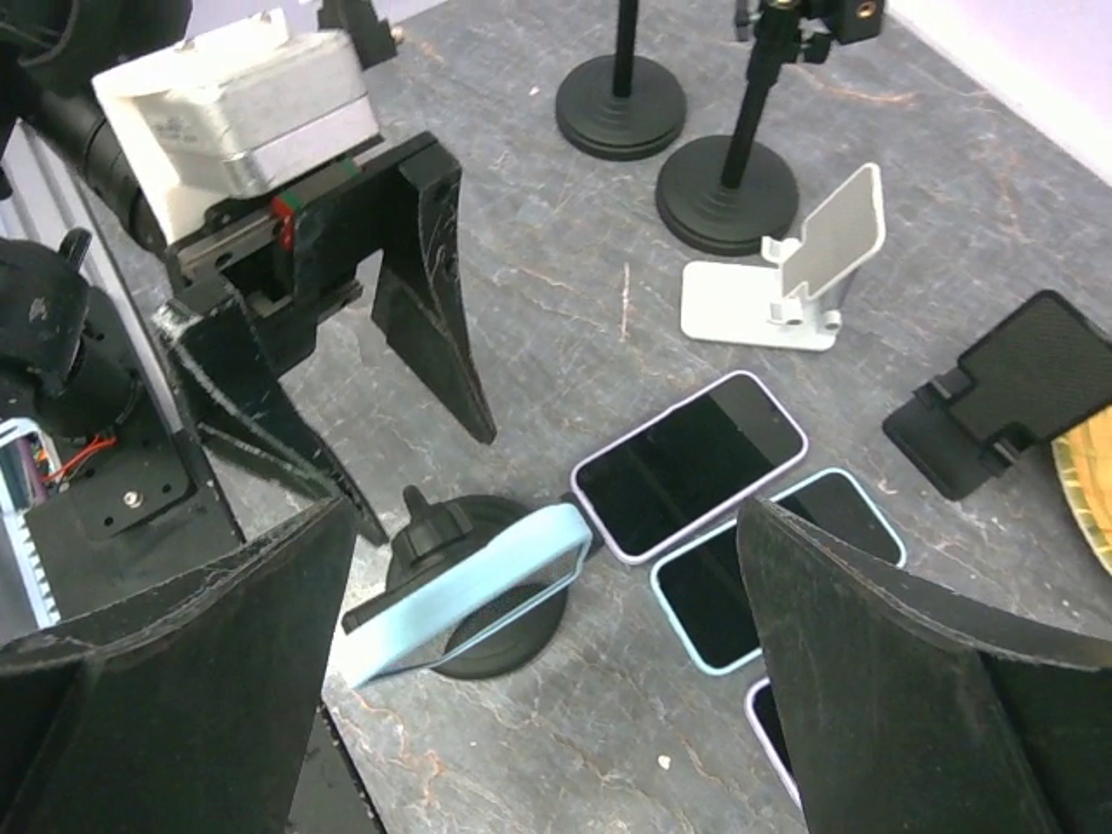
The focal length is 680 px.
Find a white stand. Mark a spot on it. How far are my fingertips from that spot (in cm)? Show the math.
Where the fingertips would meet: pixel (544, 513), depth ≈ 14.9 cm
White stand: pixel (786, 304), depth ≈ 45.4 cm
Forward = object depth − fingertip depth = 45.4 − 14.9 = 30.5 cm
Right of the fingertips ≈ 15.8 cm
Down from the fingertips ≈ -9.7 cm
Total distance = √(forward² + right² + down²) = √(30.5² + 15.8² + (-9.7)²) = 35.7 cm
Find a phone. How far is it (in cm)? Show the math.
Position in the image: (685, 468)
Edge pixels: (657, 416), (720, 512)
Apparent size = √((720 − 657)² + (512 − 416)²) = 115 px
Physical size ≈ 7.5 cm
Distance = focal length × physical size / apparent size = 680 × 7.5 / 115 = 44.3 cm
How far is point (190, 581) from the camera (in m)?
0.098
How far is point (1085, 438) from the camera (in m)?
0.435
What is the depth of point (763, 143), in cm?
56.7
